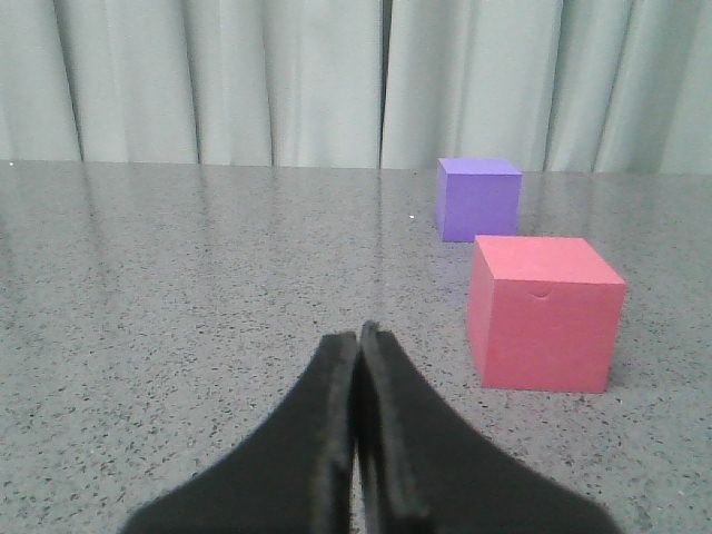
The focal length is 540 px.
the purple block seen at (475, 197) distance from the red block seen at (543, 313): 20.8 centimetres
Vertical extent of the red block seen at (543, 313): 6.0 centimetres
